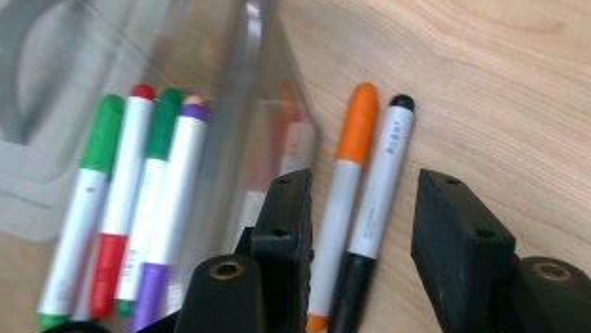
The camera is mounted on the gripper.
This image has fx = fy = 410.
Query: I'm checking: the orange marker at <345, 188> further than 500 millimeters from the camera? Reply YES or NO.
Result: NO
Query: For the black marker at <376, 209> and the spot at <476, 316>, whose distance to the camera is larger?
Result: The black marker at <376, 209>, I'd say.
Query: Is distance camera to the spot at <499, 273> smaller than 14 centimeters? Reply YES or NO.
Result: YES
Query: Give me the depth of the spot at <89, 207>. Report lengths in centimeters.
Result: Approximately 24.0 centimeters.
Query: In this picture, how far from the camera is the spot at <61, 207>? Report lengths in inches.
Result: 10.9 inches from the camera.
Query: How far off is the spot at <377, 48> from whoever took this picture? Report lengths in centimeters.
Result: I'd estimate 24.9 centimeters.
